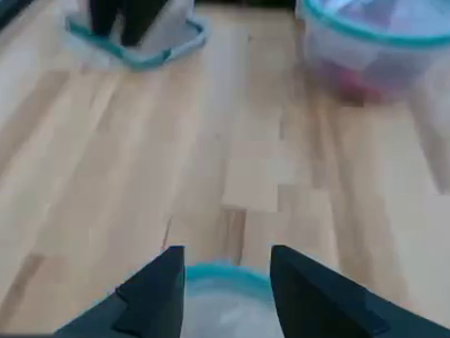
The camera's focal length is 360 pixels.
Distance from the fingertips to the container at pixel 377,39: thirty-one centimetres.
